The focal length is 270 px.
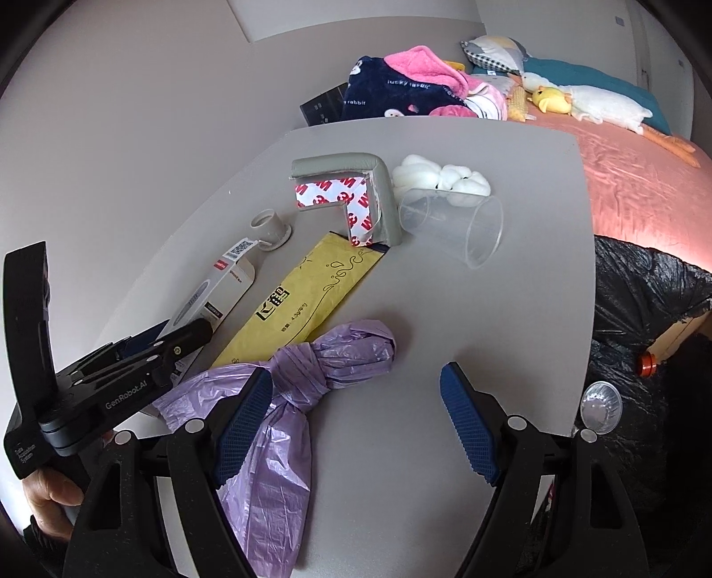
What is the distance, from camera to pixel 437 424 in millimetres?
110

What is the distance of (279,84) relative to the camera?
390mm

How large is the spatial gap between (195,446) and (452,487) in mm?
100

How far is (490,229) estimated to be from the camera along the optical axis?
0.160 meters

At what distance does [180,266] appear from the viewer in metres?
0.276

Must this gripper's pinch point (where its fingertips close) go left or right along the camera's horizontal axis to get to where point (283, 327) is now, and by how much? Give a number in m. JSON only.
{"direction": "left", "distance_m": 0.042}

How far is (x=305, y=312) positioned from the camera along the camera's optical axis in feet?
0.497

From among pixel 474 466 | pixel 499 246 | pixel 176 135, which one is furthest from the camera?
pixel 176 135

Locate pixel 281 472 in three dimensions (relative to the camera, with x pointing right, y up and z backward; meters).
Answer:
(-0.035, -0.081, -0.105)

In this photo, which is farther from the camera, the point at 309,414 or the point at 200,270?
the point at 200,270

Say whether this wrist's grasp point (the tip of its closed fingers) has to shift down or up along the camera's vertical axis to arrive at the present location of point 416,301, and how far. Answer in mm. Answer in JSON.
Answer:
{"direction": "up", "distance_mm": 36}

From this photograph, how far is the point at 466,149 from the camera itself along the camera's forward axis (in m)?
0.229

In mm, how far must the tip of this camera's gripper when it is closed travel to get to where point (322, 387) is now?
19

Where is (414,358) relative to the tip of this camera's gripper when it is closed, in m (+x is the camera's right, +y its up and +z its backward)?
(0.028, 0.007, -0.003)

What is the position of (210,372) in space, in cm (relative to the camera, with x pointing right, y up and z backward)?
(-7.9, -4.0, -13.0)

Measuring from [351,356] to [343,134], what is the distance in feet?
1.134

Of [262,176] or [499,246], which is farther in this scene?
[262,176]

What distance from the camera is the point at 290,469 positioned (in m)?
0.105

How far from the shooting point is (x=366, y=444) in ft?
0.374

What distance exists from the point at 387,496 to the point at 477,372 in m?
0.071

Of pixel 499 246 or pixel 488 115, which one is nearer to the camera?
pixel 499 246

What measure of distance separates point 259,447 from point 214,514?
0.251 feet

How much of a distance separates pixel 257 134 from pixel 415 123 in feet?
0.945

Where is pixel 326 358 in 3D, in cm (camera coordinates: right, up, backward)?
(-1.4, -2.7, -12.4)

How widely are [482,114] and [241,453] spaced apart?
30.21 inches

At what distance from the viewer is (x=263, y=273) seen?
0.684 feet

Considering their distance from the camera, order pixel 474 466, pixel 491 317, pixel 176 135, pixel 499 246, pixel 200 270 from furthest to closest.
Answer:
pixel 176 135 → pixel 200 270 → pixel 499 246 → pixel 491 317 → pixel 474 466
